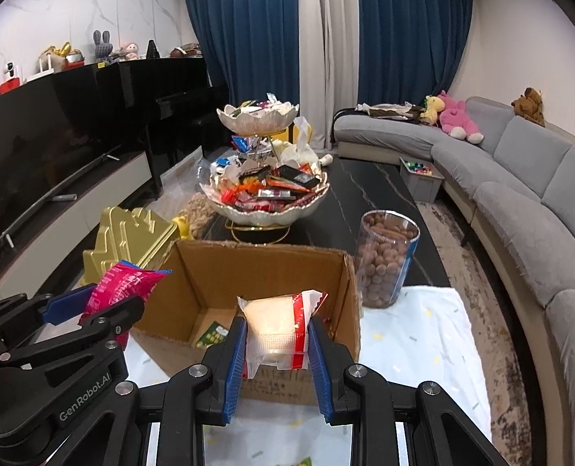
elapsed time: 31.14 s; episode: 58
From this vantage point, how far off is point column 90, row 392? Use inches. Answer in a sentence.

The estimated depth of point column 90, row 392 from the camera is 2.3 inches.

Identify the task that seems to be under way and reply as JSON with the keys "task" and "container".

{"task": "moving packaged snacks into or out of a box", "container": "open cardboard box"}

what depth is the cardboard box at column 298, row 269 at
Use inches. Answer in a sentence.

The distance from the camera to the cardboard box at column 298, row 269 is 12.7 inches.

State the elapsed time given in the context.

31.14 s

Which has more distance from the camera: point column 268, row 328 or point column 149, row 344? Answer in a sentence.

Depth comparison of point column 149, row 344 and point column 268, row 328: the farther is point column 149, row 344.

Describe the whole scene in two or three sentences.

Black robot grippers reach over a table with a white cloth, where an open cardboard box sits in front of a tiered dish full of snacks and a clear container of round brown items. A long grey sofa with plush toys runs along the right and back of the room. Dark blue and pale curtains hang in the background, and a large black screen stands on the left.

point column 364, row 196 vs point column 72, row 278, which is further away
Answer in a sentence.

Of point column 364, row 196 and point column 72, row 278, the more distant from the viewpoint is point column 72, row 278.

